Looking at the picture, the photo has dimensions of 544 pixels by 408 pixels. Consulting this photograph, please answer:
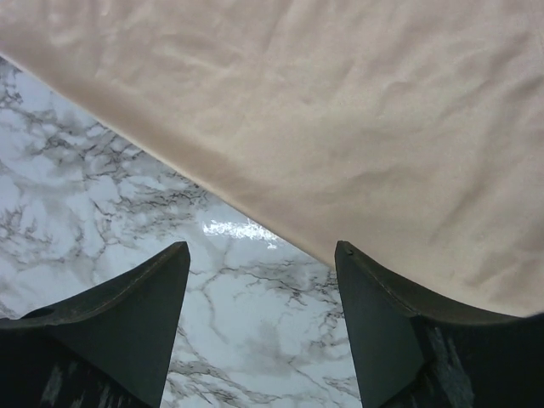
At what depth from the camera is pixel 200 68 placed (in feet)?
0.862

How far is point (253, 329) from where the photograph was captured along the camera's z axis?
29.4 cm

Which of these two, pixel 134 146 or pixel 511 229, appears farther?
pixel 134 146

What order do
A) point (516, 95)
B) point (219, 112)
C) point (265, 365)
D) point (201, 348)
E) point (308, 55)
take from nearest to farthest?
point (516, 95) → point (308, 55) → point (219, 112) → point (265, 365) → point (201, 348)

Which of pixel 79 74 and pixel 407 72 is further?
pixel 79 74

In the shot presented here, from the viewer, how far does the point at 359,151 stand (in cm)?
22.8

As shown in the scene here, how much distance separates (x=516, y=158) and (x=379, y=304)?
0.542 feet

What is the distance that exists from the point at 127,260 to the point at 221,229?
0.123 metres

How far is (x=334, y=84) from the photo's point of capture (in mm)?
225

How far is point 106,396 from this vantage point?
0.077 metres

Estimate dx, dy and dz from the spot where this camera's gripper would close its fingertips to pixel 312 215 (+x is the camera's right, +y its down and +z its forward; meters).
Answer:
(0.034, -0.012, 0.102)

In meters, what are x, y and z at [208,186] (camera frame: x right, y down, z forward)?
(-0.056, -0.016, 0.282)

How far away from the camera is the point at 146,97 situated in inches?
11.37

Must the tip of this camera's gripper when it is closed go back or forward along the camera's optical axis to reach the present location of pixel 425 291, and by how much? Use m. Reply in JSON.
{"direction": "back", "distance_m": 0.060}

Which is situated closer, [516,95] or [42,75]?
[516,95]

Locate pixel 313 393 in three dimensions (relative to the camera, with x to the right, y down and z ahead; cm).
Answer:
(3.3, 16.0, 28.3)

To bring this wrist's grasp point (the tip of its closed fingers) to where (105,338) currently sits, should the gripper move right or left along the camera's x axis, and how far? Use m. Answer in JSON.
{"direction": "left", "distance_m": 0.033}

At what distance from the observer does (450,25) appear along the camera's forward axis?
19.3cm

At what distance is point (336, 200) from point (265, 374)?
6.87 inches

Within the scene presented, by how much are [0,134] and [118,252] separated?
20.7cm

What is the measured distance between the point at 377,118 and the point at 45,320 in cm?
20.6

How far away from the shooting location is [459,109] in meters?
0.200

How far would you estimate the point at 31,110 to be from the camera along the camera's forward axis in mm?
353

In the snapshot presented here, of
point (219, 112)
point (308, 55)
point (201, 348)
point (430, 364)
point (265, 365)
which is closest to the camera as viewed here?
point (430, 364)

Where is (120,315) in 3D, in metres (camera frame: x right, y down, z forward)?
(-0.039, 0.028, 0.084)

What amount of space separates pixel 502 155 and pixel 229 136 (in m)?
0.187

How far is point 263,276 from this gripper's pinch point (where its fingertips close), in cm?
13.6
